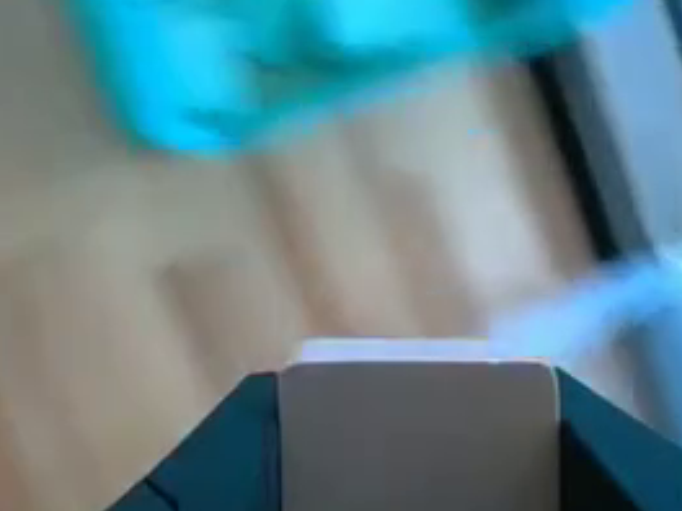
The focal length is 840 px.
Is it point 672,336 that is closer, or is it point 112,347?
point 112,347

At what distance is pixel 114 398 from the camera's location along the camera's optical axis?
0.261 m

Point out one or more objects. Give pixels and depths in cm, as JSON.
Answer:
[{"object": "pale wood block", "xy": [419, 494], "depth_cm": 8.7}]

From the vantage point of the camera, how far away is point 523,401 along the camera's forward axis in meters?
0.088

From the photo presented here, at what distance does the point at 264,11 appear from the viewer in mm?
289

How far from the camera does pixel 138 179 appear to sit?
0.884 feet

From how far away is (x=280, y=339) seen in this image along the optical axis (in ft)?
0.957

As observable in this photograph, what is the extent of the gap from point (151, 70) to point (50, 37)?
4.4cm

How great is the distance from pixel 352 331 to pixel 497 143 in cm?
10.4

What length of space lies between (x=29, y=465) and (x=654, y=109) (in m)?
1.387

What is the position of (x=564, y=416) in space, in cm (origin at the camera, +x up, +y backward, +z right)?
(-1.7, -9.0, 2.4)

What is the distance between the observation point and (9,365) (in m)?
0.245

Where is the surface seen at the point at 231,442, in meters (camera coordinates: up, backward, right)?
(-0.019, -0.083, -0.011)

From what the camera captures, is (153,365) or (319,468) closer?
(319,468)

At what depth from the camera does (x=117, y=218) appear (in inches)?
10.45

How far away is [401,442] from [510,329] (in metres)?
0.265

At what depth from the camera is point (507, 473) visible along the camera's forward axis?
0.286ft

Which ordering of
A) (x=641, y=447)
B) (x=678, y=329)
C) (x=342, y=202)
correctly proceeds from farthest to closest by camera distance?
1. (x=678, y=329)
2. (x=342, y=202)
3. (x=641, y=447)
